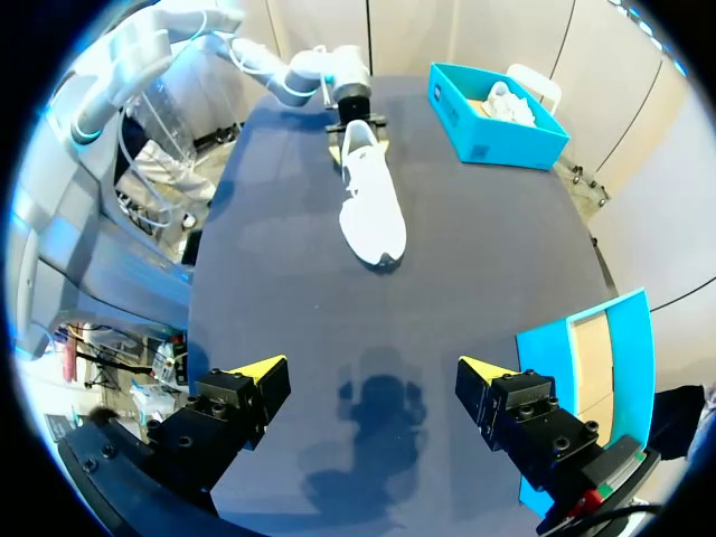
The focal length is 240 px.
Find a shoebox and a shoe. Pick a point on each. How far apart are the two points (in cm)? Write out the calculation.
Shoebox: pixel (486, 140), depth ≈ 42.6 cm
Shoe: pixel (371, 220), depth ≈ 36.1 cm
Offset across the image ≈ 33.8 cm
Depth offset = 42.6 − 36.1 = 6.5 cm
Distance = √(offset across the image² + depth offset²) = √(33.8² + 6.5²) = 34.4 cm
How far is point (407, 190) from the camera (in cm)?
46.9
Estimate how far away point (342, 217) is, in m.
0.388
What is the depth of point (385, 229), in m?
0.362
